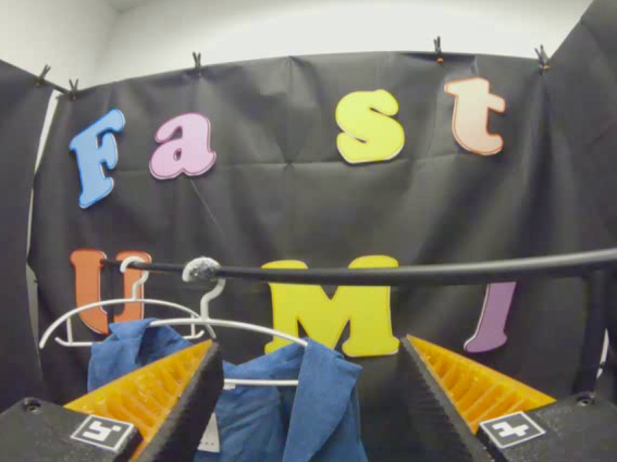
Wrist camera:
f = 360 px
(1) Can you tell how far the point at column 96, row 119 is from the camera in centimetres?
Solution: 105.1
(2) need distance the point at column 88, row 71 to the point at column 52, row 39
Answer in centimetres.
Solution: 43.7
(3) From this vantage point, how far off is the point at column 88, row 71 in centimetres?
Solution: 190.0
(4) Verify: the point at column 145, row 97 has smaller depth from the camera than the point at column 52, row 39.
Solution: yep
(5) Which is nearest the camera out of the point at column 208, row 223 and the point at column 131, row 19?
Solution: point at column 208, row 223
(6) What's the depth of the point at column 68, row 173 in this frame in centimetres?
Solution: 98.7
